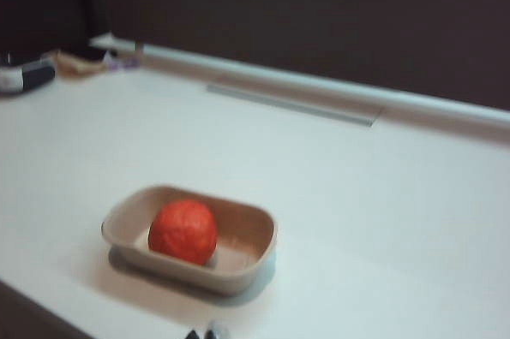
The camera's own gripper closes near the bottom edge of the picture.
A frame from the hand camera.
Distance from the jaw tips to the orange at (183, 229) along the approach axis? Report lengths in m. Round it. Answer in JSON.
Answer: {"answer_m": 0.25}
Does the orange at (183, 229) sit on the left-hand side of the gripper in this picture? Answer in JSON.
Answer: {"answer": true}
